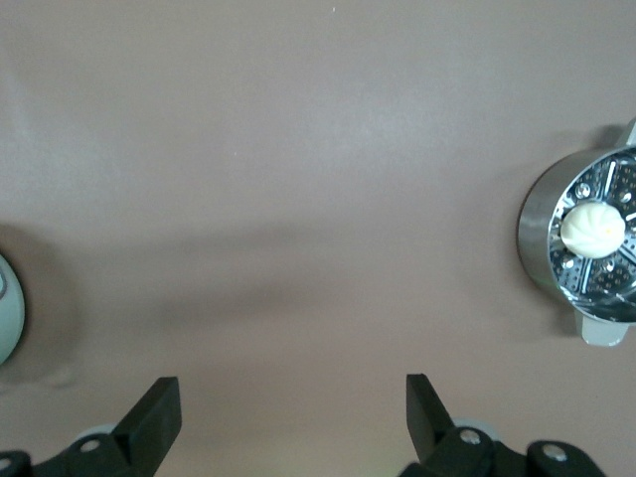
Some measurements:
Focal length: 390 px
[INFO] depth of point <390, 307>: 58.4 centimetres
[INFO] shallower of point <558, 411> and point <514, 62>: point <514, 62>
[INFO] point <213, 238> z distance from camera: 56.6 centimetres
